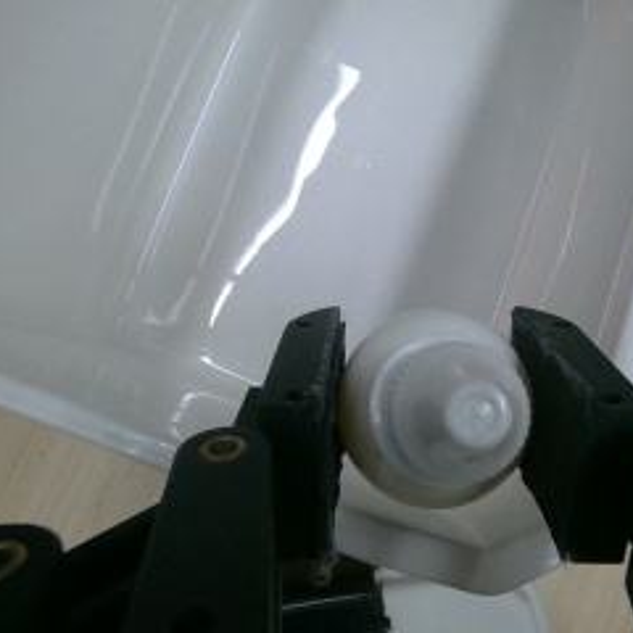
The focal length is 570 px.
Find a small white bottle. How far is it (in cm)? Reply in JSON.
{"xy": [433, 410], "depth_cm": 8.1}
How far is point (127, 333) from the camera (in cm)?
24.0
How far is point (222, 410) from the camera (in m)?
0.23
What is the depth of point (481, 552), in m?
0.10
